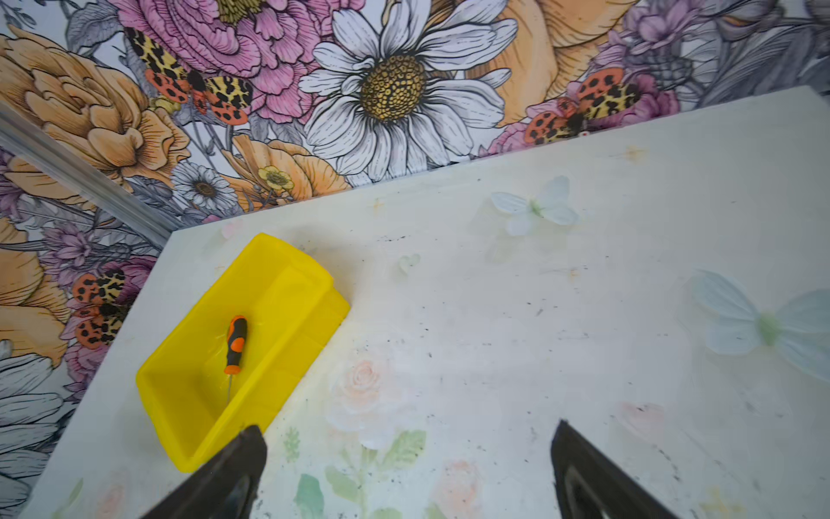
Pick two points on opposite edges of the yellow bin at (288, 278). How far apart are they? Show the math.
Actual size ≈ 18.6 cm
Opposite edges: (188, 313), (286, 400)
Size in the image = √((286 − 188)² + (400 − 313)²) = 131 px
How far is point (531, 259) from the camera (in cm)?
36.4
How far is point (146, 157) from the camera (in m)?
0.554
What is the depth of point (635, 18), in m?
0.336
